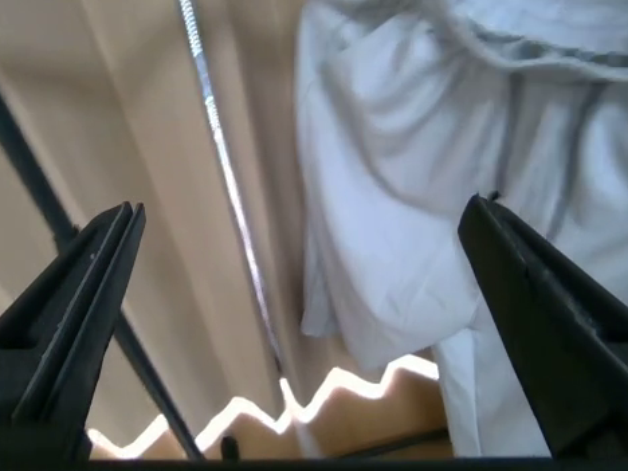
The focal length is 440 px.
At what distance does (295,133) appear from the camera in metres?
0.587

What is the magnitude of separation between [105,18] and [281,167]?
298 mm

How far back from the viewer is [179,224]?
0.704 meters

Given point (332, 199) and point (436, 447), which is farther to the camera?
point (436, 447)

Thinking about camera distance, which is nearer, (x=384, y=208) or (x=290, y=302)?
(x=384, y=208)

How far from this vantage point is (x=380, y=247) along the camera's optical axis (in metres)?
0.566

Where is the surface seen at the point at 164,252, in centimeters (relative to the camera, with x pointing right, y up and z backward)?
(-26.0, -3.0, -73.4)

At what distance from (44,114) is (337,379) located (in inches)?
36.25

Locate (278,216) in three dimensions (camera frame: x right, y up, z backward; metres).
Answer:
(-0.059, 0.031, -0.703)

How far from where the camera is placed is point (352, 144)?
0.531m

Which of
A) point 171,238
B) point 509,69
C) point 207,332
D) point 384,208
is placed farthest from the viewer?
point 207,332

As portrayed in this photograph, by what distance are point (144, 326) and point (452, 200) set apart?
581 mm

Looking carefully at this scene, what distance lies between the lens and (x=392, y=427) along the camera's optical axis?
1.076m

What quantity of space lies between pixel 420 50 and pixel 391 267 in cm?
26.4

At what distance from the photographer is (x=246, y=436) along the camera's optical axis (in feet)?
3.552

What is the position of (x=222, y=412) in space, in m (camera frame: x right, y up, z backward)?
(-0.239, -0.458, -1.108)

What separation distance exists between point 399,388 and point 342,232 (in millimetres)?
708

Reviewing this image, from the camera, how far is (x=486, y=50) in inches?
13.60

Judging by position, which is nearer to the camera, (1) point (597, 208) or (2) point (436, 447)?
(1) point (597, 208)

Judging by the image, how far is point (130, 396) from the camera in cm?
95.0

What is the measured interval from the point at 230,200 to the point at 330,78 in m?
0.245

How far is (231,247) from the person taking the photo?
72.2 centimetres

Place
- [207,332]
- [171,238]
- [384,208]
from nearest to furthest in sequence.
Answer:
[384,208], [171,238], [207,332]
